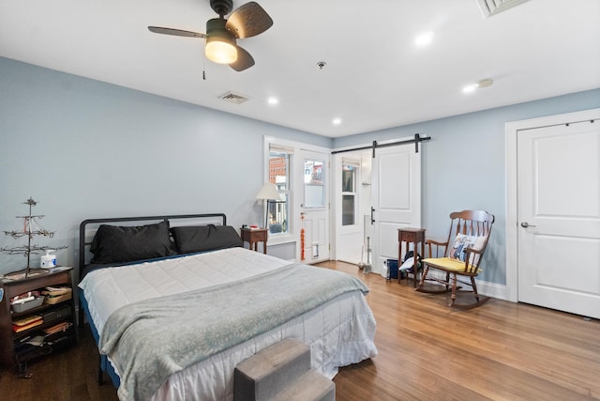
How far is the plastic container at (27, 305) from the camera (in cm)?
208.4
